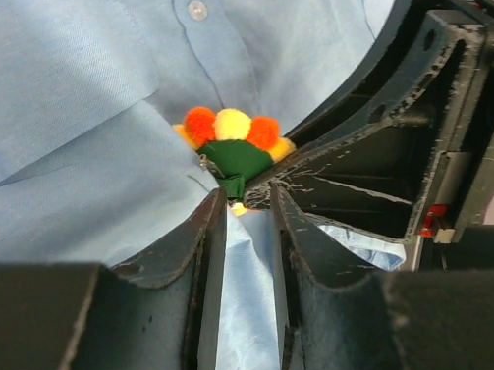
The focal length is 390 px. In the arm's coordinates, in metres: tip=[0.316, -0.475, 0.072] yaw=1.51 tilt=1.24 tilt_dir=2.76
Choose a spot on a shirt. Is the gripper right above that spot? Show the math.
Shirt: pixel (51, 40)
Going straight down, the gripper lands at: (175, 205)
Error right in the image ≈ -0.065 m
Error up in the image ≈ 0.063 m
Image right, in the arm's axes = (cos(yaw), sin(yaw)) = (cos(1.51), sin(1.51)) = (0.061, 0.998)
Image up, in the arm's axes = (-sin(yaw), cos(yaw)) = (-0.998, 0.061)
Move = error right * image right + error up * image up = -0.065 * (0.061, 0.998) + 0.063 * (-0.998, 0.061) = (-0.067, -0.061) m
New position = tip + move = (0.316, -0.475) + (-0.067, -0.061) = (0.249, -0.536) m
Length of the move = sqrt((-0.067)^2 + (-0.061)^2) = 0.091 m
Lined up (within 0.02 m)? 0.091 >= 0.02, so no
